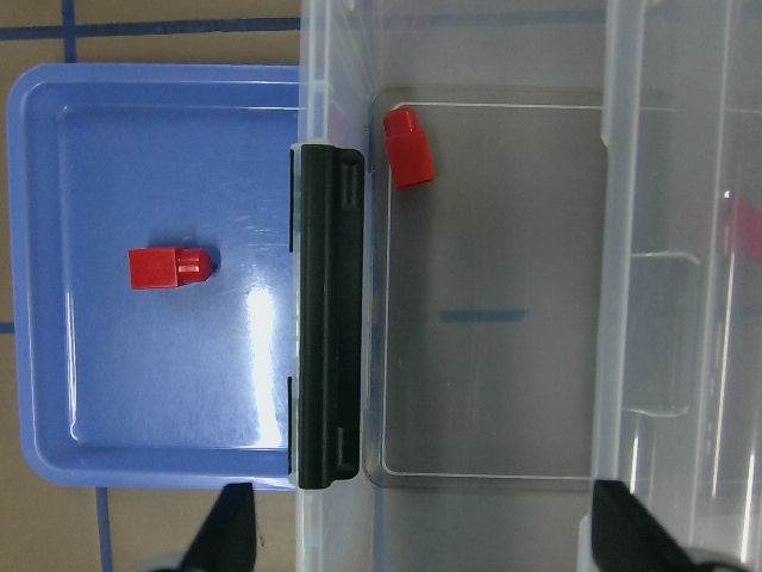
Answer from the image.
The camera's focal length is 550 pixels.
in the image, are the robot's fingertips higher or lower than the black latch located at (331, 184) lower
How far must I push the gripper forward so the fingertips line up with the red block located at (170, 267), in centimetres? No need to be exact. approximately 27 cm
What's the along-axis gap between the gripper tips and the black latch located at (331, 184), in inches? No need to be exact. approximately 5 in
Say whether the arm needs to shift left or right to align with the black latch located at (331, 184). left
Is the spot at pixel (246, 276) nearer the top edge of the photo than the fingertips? yes
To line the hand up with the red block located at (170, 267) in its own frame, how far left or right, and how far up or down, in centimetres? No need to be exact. left: 18 cm, then up: 5 cm
